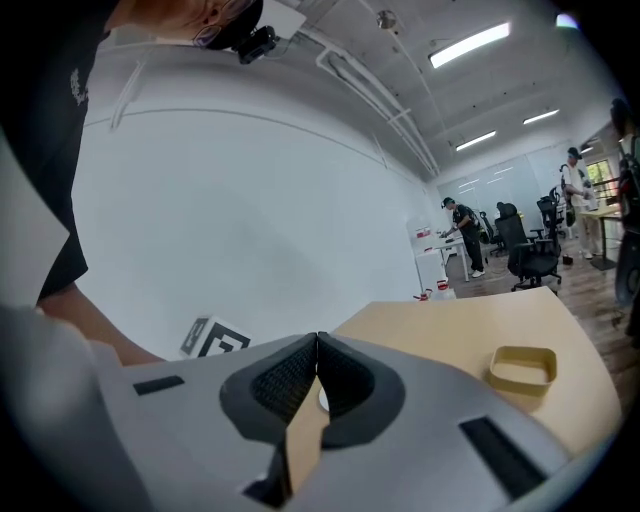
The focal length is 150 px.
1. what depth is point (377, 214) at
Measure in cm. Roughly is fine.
128cm.
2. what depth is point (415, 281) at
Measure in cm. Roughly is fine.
157cm.
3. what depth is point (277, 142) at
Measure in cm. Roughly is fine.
75cm.
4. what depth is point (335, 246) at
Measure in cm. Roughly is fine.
87cm.
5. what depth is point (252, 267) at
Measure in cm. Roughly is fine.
56cm.
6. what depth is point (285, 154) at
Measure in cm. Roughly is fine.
77cm.
